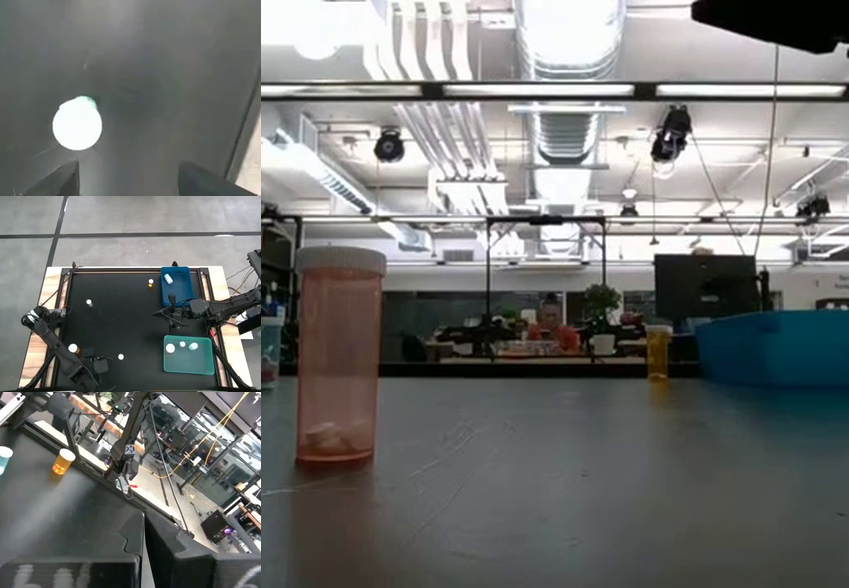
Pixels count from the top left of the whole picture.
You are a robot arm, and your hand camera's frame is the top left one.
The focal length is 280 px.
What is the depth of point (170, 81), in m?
0.215
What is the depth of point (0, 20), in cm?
20.1
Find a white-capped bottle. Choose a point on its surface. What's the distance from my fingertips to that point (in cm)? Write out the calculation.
Where the fingertips would meet: pixel (130, 172), depth ≈ 11.0 cm
White-capped bottle: pixel (77, 127), depth ≈ 15.7 cm
Forward = object depth − fingertip depth = 15.7 − 11.0 = 4.7 cm
Right of the fingertips ≈ -2.5 cm
Down from the fingertips ≈ -1.7 cm
Distance = √(forward² + right² + down²) = √(4.7² + (-2.5)² + (-1.7)²) = 5.6 cm
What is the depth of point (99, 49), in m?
0.208
